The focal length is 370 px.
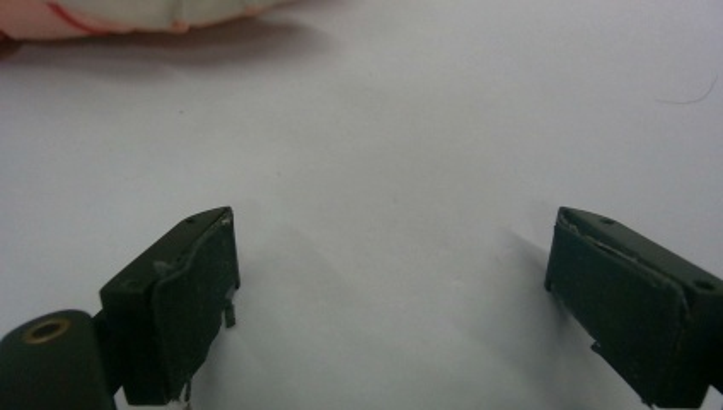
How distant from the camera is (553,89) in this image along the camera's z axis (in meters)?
0.136

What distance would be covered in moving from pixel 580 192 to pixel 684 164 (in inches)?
1.52

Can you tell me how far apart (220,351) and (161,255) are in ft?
0.135

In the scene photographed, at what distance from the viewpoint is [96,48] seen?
0.146 metres

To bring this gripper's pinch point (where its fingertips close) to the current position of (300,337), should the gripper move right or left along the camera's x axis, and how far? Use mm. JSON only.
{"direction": "left", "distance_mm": 25}

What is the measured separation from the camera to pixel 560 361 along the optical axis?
0.096 meters

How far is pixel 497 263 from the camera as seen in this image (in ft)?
0.351

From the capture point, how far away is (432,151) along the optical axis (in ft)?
0.405

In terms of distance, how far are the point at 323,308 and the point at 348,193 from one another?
3.6 centimetres

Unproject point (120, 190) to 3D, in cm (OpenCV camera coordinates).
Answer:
(-7.6, -0.4, 11.7)

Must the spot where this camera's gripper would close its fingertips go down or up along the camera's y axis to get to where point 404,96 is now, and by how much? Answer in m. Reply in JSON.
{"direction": "up", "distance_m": 0.046}

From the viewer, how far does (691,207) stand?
0.376 feet

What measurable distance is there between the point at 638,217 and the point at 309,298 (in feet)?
0.336

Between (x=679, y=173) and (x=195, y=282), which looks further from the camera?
(x=679, y=173)

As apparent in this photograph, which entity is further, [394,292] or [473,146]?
[473,146]

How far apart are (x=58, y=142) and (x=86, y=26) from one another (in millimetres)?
41

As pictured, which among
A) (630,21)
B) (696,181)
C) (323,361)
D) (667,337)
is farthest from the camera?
(630,21)

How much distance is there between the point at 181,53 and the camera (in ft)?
0.472

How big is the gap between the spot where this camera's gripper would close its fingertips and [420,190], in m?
0.015

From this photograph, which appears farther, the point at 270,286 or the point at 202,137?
the point at 202,137

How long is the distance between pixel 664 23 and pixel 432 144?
0.118 meters

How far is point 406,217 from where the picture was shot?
0.113 meters

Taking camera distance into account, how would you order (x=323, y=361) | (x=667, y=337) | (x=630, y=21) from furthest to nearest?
(x=630, y=21), (x=323, y=361), (x=667, y=337)

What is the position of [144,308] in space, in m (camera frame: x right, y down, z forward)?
(-0.034, 0.016, 0.057)

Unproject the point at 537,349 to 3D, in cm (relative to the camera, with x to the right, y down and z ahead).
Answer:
(4.7, 3.8, 9.7)

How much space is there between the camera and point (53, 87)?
13.6cm

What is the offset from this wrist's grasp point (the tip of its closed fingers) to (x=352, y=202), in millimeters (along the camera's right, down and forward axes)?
(-12, -7, 3)
